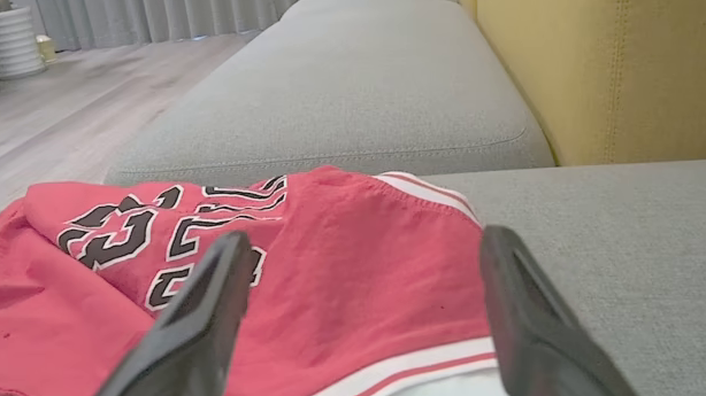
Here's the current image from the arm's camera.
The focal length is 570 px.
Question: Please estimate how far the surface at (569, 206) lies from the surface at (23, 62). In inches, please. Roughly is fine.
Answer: ~142 in

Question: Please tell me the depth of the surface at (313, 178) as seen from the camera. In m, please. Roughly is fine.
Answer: ~0.30 m

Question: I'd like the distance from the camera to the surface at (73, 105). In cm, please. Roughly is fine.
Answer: ~251 cm

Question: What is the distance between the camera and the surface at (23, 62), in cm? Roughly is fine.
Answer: ~324 cm

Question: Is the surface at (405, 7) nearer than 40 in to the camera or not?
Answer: no

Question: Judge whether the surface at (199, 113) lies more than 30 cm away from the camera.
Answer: yes

